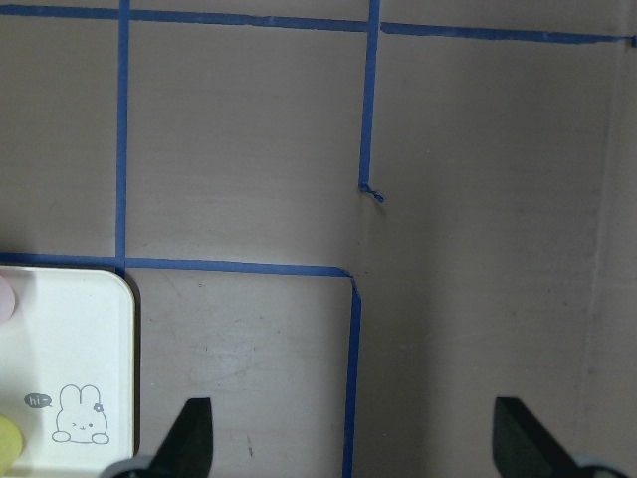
shift to point the gripper at the rabbit drawing: 26 cm to the left and 16 cm down
approach-axis distance from the jaw tips to the rabbit drawing: 30 cm
